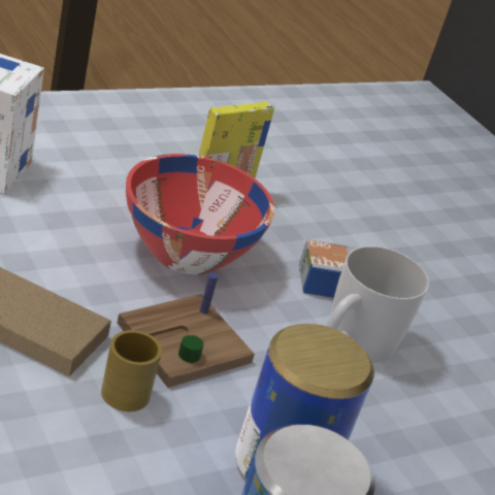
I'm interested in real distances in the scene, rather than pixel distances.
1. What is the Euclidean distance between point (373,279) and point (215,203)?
About 17.1 centimeters
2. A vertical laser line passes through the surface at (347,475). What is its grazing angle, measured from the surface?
About 90 deg
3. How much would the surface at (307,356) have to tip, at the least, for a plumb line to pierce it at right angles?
About 0 deg
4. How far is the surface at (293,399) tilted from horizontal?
About 90 deg
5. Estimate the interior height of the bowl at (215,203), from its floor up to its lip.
About 6.0 centimeters
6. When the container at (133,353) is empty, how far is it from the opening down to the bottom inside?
About 4.2 centimeters
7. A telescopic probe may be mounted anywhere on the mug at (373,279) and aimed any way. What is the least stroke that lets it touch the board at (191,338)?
About 6.0 centimeters
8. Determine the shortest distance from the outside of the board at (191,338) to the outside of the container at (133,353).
About 1.5 centimeters
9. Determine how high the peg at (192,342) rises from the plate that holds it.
About 1.3 centimeters
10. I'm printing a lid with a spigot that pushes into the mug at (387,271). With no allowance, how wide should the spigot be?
About 7.0 centimeters
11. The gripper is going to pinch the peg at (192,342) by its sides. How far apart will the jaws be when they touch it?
About 1.8 centimeters
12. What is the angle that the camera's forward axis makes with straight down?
About 56 deg
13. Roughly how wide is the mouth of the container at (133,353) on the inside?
About 3.3 centimeters
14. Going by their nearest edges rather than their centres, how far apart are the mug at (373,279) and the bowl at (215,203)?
About 7.5 centimeters
